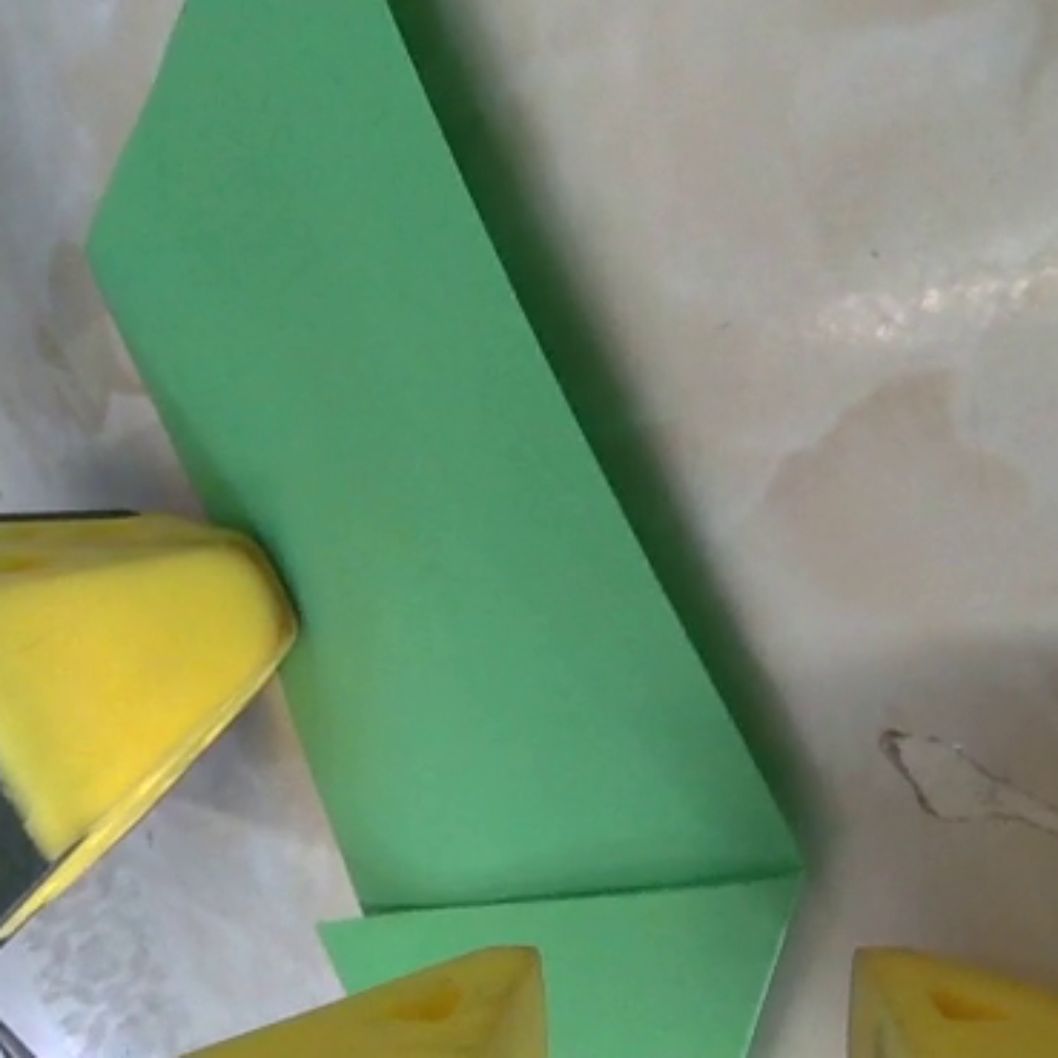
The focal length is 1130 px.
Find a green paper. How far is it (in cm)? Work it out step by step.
Location: (514, 723)
Edges: (175, 34), (585, 890)
Apparent size = sqrt((585 - 175)^2 + (890 - 34)^2) = 949 px
Actual size: about 10.5 cm
Depth = focal length * actual size / apparent size = 1130 * 10.5 / 949 = 12.5 cm
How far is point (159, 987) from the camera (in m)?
0.31
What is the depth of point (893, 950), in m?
0.09
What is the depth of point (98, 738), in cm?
13.3
